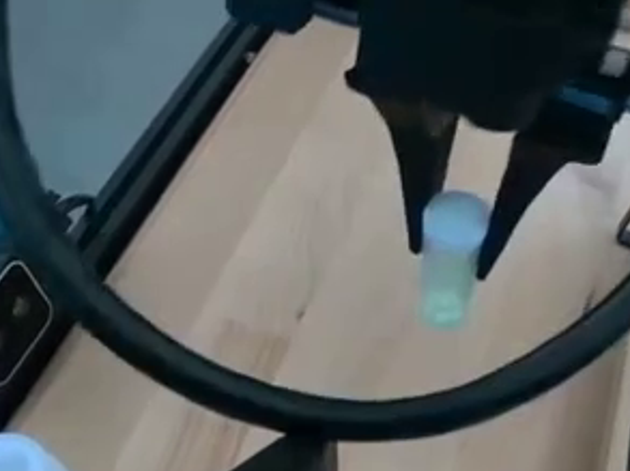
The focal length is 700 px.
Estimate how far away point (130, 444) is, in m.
0.306
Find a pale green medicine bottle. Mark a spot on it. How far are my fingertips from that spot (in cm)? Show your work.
Where the fingertips would meet: pixel (490, 461), depth ~ 10.9 cm
Pale green medicine bottle: pixel (456, 211), depth ~ 26.4 cm
Ahead = object depth - fingertip depth = 26.4 - 10.9 = 15.5 cm
Right of the fingertips ~ 0.2 cm
Down from the fingertips ~ -6.8 cm
Total distance = sqrt(ahead**2 + right**2 + down**2) = sqrt(15.5**2 + 0.2**2 + (-6.8)**2) = 16.9 cm
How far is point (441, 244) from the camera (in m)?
0.265
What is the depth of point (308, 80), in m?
0.431
